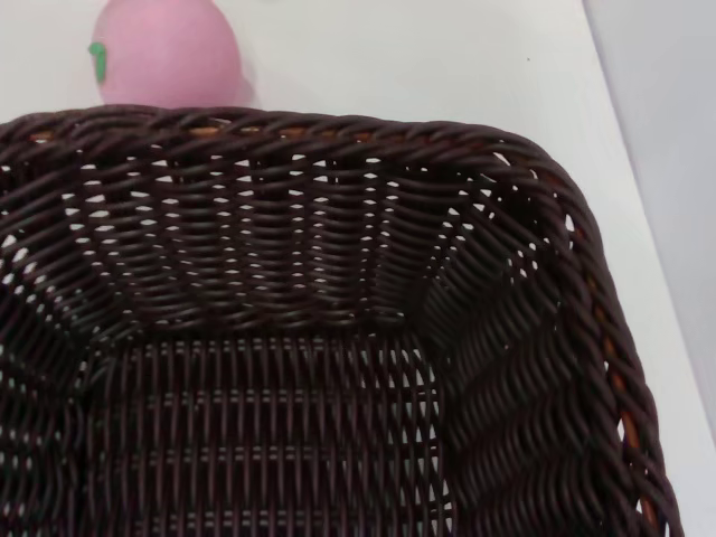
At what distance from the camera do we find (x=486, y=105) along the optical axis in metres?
0.388

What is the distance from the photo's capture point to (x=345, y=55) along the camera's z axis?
1.257 ft

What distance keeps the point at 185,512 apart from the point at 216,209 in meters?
0.124

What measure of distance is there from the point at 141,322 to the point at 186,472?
67mm

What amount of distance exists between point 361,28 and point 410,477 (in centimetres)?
25.1

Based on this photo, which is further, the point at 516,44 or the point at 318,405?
the point at 516,44

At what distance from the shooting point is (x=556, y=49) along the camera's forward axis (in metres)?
0.417

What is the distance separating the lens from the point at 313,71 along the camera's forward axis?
0.374 metres

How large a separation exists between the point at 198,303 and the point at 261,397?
0.049 meters

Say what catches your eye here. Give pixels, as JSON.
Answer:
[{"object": "basket", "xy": [281, 124]}, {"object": "peach", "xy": [169, 50]}]

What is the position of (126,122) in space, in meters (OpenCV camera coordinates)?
(-0.076, -0.047, 0.217)

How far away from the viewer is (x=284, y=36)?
1.249 ft

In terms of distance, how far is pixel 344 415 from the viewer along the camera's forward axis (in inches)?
11.70

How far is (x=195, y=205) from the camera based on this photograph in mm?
241

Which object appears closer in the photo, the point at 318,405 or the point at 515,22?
the point at 318,405

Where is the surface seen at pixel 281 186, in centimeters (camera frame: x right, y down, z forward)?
(-2.9, -2.9, 23.7)

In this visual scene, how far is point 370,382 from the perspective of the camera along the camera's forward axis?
1.003 ft
